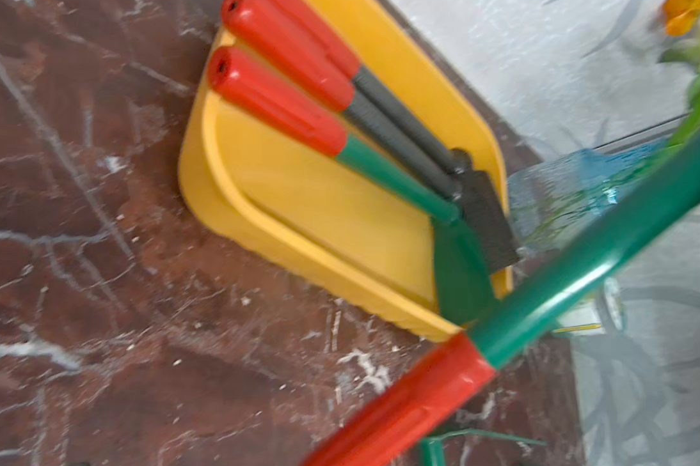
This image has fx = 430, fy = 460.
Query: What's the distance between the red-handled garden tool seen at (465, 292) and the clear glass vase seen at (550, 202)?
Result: 0.261 m
